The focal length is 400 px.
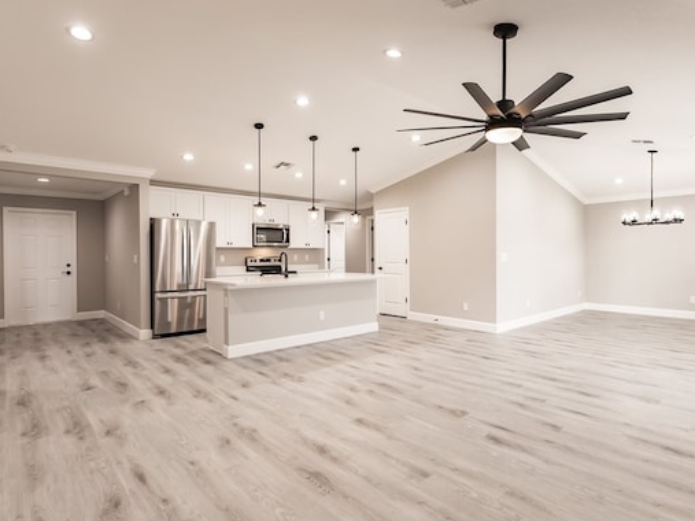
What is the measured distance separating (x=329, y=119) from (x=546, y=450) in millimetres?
4238

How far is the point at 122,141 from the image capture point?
17.3 ft

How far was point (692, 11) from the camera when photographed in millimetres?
2488

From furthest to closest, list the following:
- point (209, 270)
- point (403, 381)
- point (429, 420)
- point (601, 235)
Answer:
point (601, 235), point (209, 270), point (403, 381), point (429, 420)

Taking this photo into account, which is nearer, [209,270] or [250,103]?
[250,103]

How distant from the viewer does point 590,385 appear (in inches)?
148

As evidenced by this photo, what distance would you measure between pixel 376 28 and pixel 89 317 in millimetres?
8029

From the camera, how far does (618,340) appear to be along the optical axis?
5.68 meters

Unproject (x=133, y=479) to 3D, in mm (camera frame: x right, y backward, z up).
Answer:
(-1215, -2373, -1251)

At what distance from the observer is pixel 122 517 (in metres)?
2.03

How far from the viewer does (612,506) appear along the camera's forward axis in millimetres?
1961

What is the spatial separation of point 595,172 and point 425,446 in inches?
262

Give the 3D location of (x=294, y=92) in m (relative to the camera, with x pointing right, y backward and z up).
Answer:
(-0.57, -4.40, 1.81)

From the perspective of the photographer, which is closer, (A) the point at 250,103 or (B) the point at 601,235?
(A) the point at 250,103

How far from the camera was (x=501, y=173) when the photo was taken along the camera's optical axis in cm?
618

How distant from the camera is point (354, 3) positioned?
2787 mm

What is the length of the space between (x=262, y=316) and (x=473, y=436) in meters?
3.21

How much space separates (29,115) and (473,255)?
5.94 meters

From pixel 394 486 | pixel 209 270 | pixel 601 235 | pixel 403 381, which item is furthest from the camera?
pixel 601 235

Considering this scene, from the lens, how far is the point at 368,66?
3804mm

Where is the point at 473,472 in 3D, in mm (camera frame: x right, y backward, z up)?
(746, -2325, -1247)

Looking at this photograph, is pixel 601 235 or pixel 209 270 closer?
pixel 209 270

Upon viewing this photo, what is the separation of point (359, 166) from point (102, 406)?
5.04m
